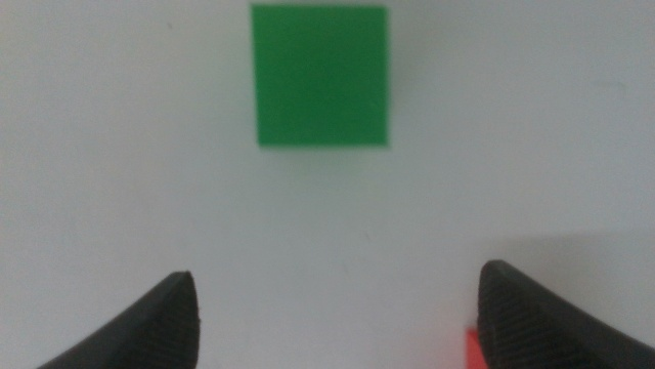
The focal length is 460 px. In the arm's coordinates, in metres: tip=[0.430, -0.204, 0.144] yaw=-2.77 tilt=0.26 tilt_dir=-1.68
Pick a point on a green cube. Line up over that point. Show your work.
Green cube: at (319, 42)
Going straight down, the gripper lands at: (309, 218)
Offset right in the image ≈ 0.005 m
Offset up in the image ≈ 0.080 m
Image right, in the arm's axes = (cos(yaw), sin(yaw)) = (cos(-2.77), sin(-2.77)) = (-0.932, -0.363)
Image up, in the arm's axes = (-sin(yaw), cos(yaw)) = (0.363, -0.932)
Move = offset right × image right + offset up × image up = 0.005 × (-0.932, -0.363) + 0.080 × (0.363, -0.932) = (0.024, -0.076) m
New position = tip + move = (0.430, -0.204) + (0.024, -0.076) = (0.454, -0.280) m
Length of the move = √(0.024² + (-0.076)²) = 0.080 m
Lined up before the move (within 0.02 m)? 0.080 ≥ 0.02, so no
